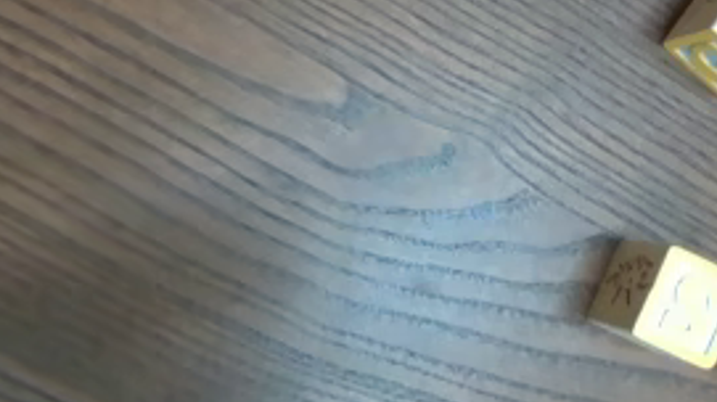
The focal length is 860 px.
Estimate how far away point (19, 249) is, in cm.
25.6
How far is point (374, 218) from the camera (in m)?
0.275
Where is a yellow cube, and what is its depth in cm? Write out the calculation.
Pixel: (670, 300)
Endpoints: (651, 344), (689, 251)
Size in the image = sqrt((689 - 651)**2 + (344 - 251)**2) = 100 px
Real size ~ 3.1 cm
Depth = focal length * real size / size in the image = 860 * 3.1 / 100 = 26.7 cm
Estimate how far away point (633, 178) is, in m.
0.290
